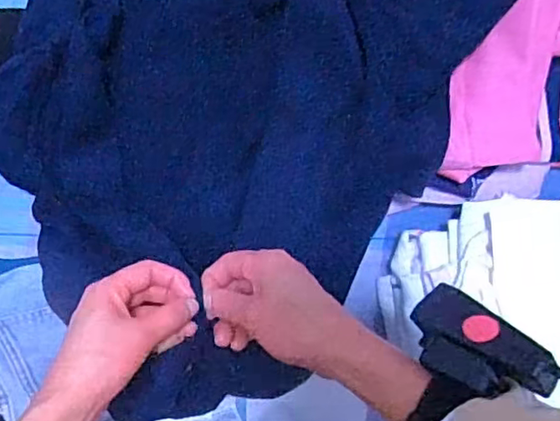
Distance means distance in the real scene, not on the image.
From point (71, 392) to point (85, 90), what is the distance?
0.29 m

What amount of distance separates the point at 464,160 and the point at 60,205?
0.35 m

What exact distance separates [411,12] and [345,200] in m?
0.16

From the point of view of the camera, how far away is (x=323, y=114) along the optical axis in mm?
511

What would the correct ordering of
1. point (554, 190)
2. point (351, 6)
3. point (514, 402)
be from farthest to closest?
point (554, 190)
point (351, 6)
point (514, 402)

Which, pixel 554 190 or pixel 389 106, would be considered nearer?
pixel 389 106

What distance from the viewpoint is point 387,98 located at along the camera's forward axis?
499 millimetres

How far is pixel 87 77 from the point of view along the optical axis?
1.689 ft

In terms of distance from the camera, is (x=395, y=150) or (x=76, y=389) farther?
(x=395, y=150)

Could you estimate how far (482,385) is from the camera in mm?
304

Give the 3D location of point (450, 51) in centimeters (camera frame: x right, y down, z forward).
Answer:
(13.3, -12.6, 49.2)

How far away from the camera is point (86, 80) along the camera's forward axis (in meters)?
0.52

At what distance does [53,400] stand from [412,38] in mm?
377

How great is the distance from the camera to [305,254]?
527 millimetres

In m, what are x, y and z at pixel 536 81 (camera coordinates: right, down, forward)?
(0.197, -0.100, 0.492)

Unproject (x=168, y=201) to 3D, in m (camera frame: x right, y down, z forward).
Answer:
(-0.102, -0.008, 0.530)

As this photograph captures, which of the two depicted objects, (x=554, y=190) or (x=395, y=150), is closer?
(x=395, y=150)

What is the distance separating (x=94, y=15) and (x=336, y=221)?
284 millimetres

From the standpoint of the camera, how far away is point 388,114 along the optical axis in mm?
500

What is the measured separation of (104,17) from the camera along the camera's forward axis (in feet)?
1.70

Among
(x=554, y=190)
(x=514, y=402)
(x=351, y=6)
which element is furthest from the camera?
(x=554, y=190)

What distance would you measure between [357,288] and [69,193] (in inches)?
11.28

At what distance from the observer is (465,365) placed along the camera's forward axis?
0.31 meters
